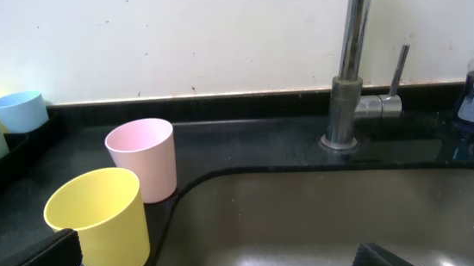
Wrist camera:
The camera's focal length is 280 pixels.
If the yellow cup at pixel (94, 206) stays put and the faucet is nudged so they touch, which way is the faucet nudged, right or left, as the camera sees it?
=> left
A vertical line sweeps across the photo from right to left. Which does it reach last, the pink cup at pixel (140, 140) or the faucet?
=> the pink cup
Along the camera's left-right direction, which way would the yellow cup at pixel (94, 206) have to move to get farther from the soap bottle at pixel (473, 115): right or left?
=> left
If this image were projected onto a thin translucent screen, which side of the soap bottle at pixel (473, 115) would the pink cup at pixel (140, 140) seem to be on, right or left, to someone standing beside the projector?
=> left
